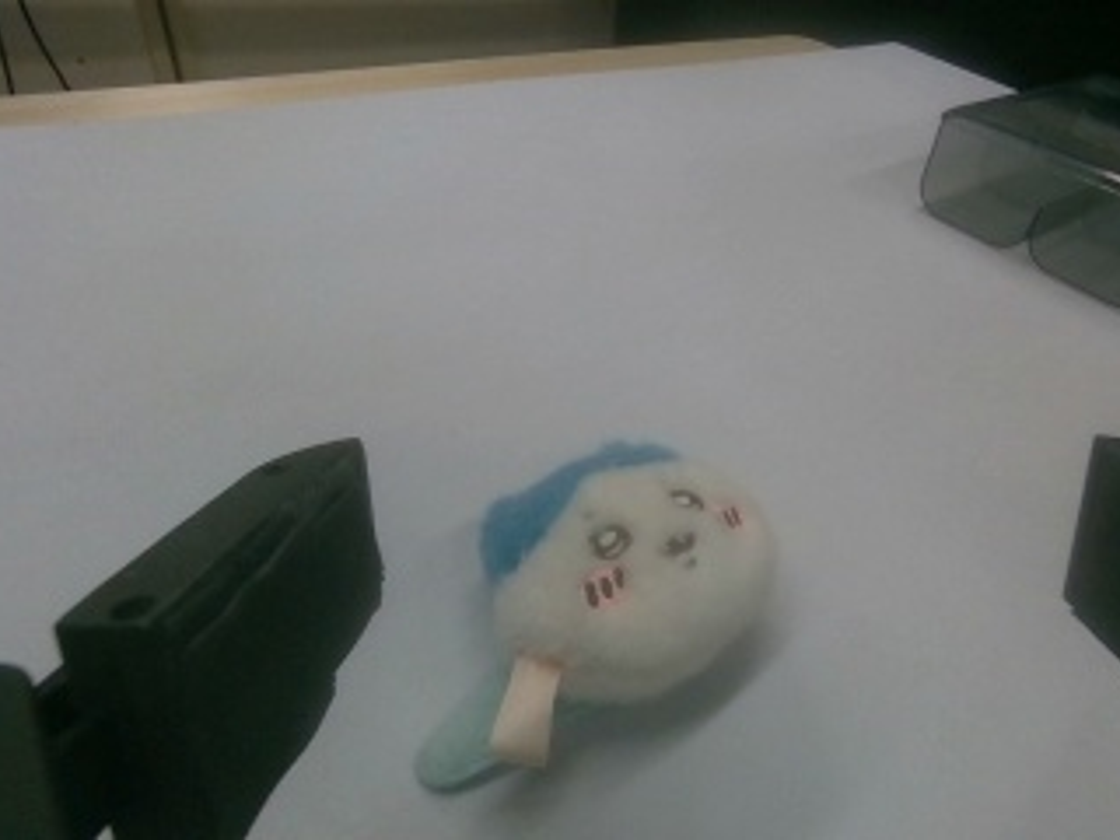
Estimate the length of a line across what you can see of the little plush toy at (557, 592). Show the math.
True size: about 5.0 cm
Opposite edges: (501, 498), (626, 705)
Size in the image = sqrt((626 - 501)^2 + (705 - 498)^2) = 242 px
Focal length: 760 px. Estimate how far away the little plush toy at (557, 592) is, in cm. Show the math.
Distance = focal length * true size / size in the image = 760 * 5.0 / 242 = 15.7 cm
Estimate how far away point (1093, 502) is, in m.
0.085
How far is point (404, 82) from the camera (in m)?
0.472
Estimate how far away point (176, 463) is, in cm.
19.2
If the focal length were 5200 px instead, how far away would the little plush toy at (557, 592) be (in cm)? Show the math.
Distance = focal length * true size / size in the image = 5200 * 5.0 / 242 = 107.4 cm
